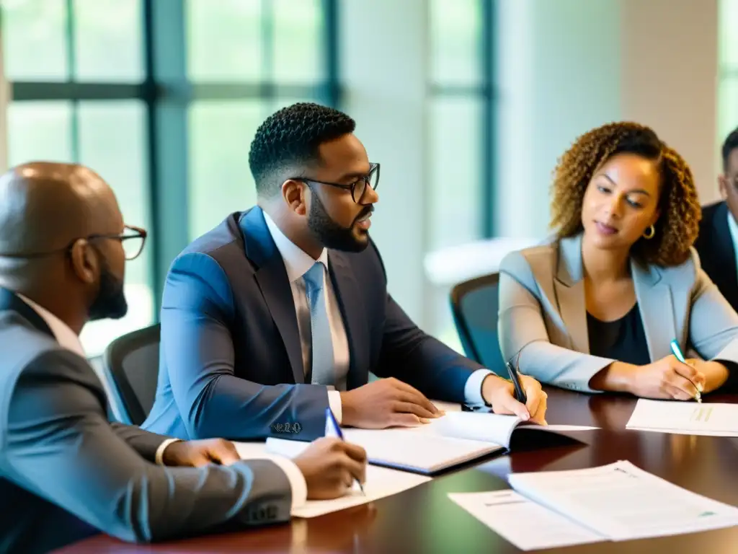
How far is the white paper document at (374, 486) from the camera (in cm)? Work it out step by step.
Edges: (234, 443), (425, 482)
Real size ≈ 36.1 cm
Size in pixels = √((425 - 234)² + (482 - 443)²) = 195 px
Focal length ≈ 1090 px
Depth = focal length · real size / size in pixels = 1090 · 36.1 / 195 = 201.8 cm
